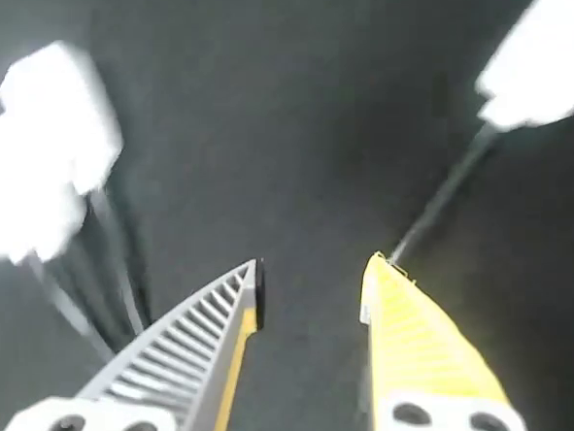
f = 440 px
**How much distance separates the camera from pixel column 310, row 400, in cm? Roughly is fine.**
Around 19cm

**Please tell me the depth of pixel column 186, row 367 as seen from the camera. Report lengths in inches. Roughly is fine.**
Around 4in

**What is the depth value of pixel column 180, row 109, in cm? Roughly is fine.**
Around 19cm

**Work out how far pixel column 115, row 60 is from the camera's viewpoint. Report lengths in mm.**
Around 194mm

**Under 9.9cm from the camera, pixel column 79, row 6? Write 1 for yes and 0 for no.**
0

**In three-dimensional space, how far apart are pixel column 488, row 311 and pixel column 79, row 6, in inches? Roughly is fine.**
Around 9in

